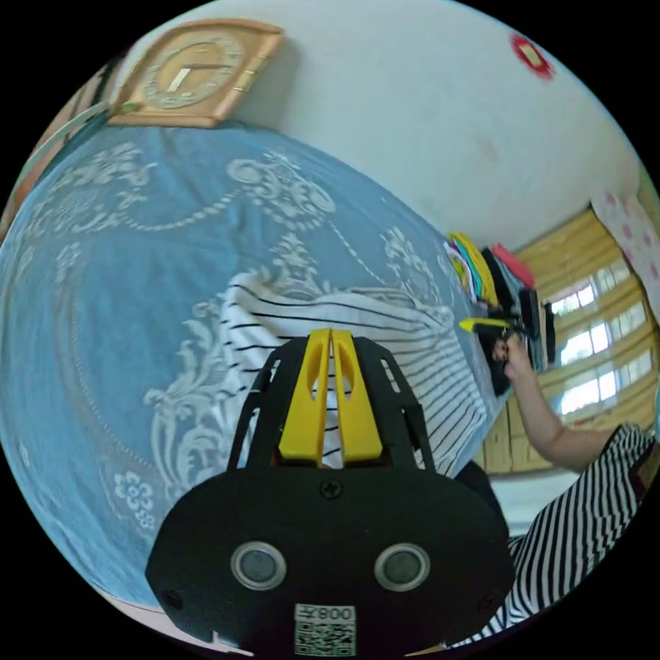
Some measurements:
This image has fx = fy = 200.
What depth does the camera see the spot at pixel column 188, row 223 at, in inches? 9.8 in.
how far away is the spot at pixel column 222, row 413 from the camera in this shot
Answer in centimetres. 19.5 cm.
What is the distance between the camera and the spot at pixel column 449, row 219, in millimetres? 1060 mm.
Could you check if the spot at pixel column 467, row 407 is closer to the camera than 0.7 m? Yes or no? Yes.
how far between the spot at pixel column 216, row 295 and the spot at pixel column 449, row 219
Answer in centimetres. 142.0 cm.
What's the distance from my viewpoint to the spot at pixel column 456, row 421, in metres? 0.431 m.
